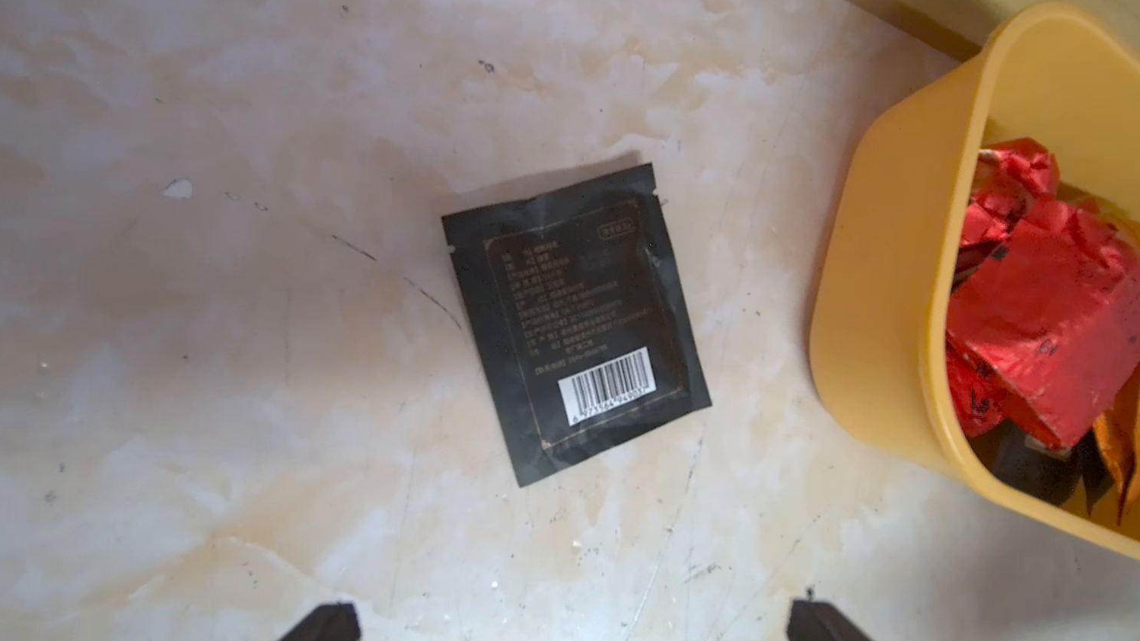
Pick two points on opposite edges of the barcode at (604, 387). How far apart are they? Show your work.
True size ≈ 3.5 cm
Edge pixels: (563, 403), (651, 369)
Size in the image = √((651 − 563)² + (403 − 369)²) = 94 px
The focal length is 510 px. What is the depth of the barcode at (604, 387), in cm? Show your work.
Distance from the camera = focal length × true size / size in the image = 510 × 3.5 / 94 = 19.0 cm
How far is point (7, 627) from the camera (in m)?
0.133
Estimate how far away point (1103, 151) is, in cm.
21.8
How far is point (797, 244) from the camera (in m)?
0.217
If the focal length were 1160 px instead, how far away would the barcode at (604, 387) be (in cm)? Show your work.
Distance from the camera = focal length × true size / size in the image = 1160 × 3.5 / 94 = 43.2 cm
